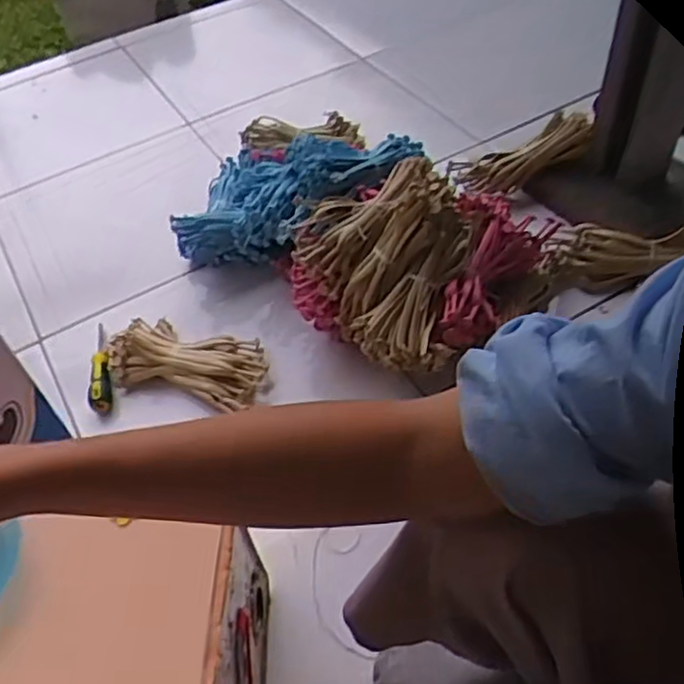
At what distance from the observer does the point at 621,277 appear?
928mm

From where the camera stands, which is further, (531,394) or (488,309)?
(488,309)

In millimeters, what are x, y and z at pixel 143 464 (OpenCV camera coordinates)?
(-95, 59, 337)

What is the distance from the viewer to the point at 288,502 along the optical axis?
0.357 metres

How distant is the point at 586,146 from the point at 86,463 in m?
0.873

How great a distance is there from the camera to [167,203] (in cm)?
130.1

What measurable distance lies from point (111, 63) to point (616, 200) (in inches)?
42.43

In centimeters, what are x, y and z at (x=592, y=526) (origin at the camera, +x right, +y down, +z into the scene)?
(11.5, 8.4, 32.2)

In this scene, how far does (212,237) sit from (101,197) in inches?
16.43

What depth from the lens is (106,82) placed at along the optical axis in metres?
1.475

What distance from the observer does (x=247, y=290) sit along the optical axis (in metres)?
1.077

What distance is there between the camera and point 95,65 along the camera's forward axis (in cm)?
147.8

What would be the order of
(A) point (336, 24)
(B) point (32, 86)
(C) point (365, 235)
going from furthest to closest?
(A) point (336, 24)
(B) point (32, 86)
(C) point (365, 235)

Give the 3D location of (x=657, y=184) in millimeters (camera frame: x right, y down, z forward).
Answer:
(435, -217, 969)

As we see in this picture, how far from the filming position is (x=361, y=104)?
1541mm

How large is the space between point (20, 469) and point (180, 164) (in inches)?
40.10

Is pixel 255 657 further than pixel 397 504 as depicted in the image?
Yes

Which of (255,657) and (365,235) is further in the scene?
(365,235)

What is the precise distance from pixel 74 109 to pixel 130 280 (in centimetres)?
38.7

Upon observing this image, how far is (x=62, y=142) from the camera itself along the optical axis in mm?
1437

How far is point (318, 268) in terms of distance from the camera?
2.742 ft

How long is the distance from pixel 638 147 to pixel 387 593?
72.2 cm

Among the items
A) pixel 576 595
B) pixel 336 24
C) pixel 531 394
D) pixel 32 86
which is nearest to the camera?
pixel 531 394
